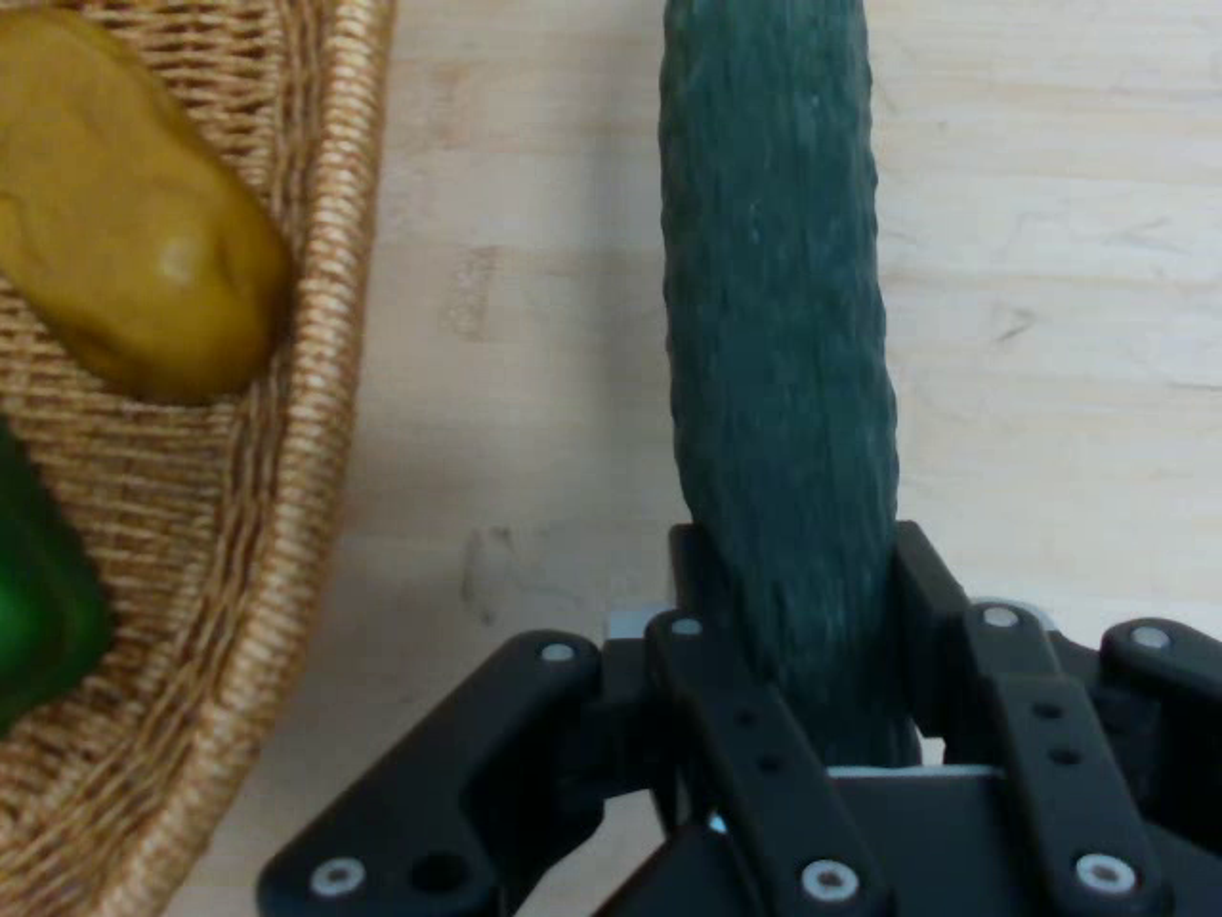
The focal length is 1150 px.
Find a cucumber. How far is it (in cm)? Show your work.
Location: (781, 365)
Edges: (672, 390), (889, 376)
Size in the image = √((889 - 672)² + (390 - 376)²) = 217 px
True size ≈ 3.4 cm
Depth = focal length · true size / size in the image = 1150 · 3.4 / 217 = 18.0 cm
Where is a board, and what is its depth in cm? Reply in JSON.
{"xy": [1070, 287], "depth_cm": 26.8}
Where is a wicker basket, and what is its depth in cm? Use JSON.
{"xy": [289, 497], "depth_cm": 18.9}
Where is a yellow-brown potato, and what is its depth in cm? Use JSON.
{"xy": [134, 213], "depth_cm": 21.7}
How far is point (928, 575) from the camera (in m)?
0.168
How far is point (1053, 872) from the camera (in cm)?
9.4
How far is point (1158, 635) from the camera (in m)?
0.148
